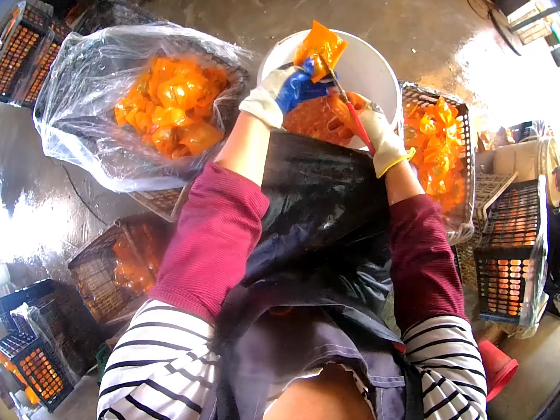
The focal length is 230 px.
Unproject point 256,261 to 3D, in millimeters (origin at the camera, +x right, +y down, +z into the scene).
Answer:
(-38, 86, 370)

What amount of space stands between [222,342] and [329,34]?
0.432 m

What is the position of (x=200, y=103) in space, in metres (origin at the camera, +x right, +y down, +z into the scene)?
(-0.198, -0.268, 0.502)

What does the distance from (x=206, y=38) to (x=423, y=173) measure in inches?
27.44

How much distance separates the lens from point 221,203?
0.873 feet

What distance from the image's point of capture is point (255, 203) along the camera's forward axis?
0.287 metres

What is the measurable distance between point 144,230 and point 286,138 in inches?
24.04

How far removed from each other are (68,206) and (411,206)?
137.7 cm

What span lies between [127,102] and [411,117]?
0.827 m

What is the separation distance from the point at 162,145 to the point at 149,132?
70 mm

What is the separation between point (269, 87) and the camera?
0.299 meters

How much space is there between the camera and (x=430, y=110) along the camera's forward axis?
54.1 centimetres

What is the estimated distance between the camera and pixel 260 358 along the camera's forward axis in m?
0.157

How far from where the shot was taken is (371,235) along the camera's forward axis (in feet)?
1.307

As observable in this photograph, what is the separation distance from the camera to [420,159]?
0.584 m

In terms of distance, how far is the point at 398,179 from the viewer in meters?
0.308

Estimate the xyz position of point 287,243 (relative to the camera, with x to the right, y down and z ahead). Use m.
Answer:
(0.012, 0.055, 0.369)

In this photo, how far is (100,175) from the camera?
14.19 inches
